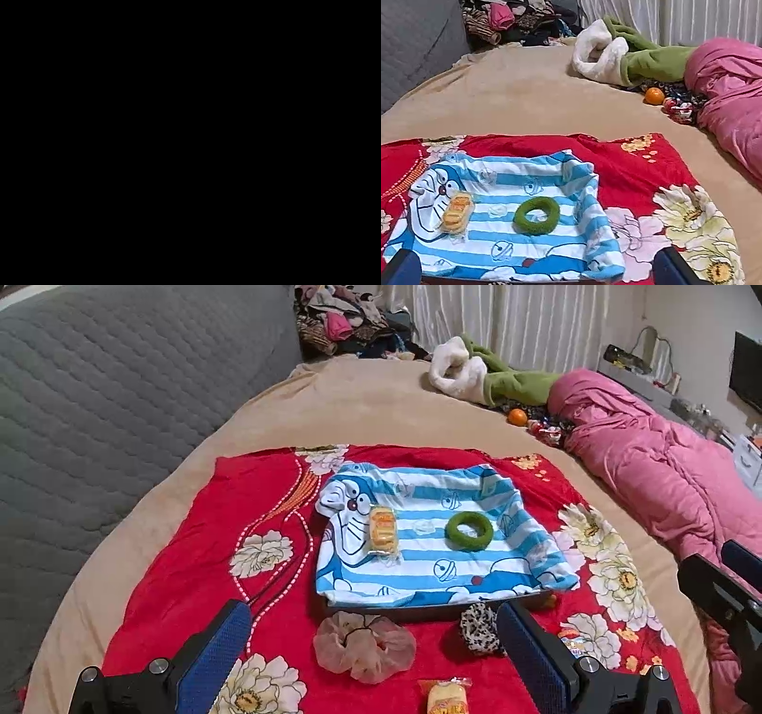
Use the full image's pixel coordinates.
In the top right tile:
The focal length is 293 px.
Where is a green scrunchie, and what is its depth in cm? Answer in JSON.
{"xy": [537, 214], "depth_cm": 48.8}
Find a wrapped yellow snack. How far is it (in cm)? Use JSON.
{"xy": [457, 211], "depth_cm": 46.6}
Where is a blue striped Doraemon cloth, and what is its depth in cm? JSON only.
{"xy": [494, 245], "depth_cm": 44.1}
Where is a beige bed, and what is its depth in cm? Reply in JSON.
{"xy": [523, 93], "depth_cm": 98.8}
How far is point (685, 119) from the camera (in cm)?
74.1
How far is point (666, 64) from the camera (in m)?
0.84
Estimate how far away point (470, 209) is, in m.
0.49
